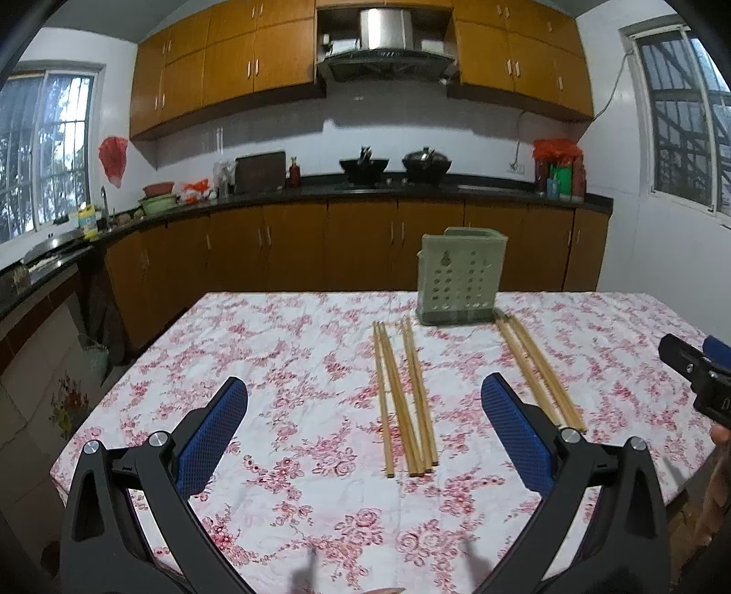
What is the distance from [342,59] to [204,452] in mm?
1863

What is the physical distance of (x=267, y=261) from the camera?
1.63 m

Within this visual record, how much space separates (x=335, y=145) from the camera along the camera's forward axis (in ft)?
6.06

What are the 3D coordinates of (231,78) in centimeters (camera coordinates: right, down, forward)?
(-89.0, -146.0, 130.2)

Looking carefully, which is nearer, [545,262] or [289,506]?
[289,506]

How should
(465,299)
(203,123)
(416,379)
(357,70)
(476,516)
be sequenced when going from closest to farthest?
(476,516) < (416,379) < (465,299) < (357,70) < (203,123)

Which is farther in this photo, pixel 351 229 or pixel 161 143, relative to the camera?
pixel 161 143

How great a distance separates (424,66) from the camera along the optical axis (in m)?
1.33

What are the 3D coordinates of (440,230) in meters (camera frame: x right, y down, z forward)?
(0.429, -0.375, 1.522)

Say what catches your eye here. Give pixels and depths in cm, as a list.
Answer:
- green holder (462,279): 41.3 cm
- desk (283,366): 35.6 cm

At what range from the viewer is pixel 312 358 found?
37.0 centimetres

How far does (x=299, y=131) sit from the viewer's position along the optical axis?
180.4 cm

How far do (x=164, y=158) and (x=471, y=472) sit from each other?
289.2 centimetres

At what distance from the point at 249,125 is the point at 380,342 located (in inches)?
85.41

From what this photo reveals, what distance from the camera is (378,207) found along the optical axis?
1482 millimetres

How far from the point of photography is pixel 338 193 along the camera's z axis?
1463 mm

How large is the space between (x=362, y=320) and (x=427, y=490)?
1.001 ft

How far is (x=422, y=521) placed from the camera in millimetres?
166
